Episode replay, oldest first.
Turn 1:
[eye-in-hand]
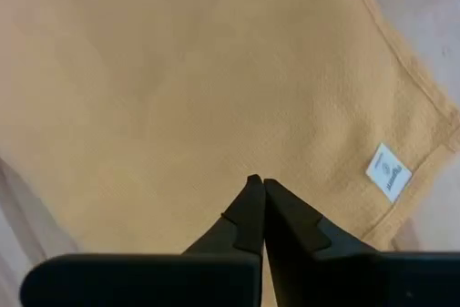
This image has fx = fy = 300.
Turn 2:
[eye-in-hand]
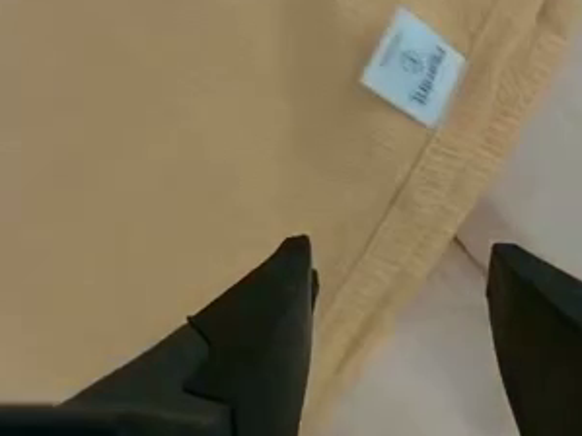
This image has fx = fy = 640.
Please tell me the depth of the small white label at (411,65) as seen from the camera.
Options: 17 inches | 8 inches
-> 8 inches
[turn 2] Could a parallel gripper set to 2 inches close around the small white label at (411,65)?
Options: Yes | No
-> Yes
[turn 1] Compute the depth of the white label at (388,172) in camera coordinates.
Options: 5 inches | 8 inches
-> 8 inches
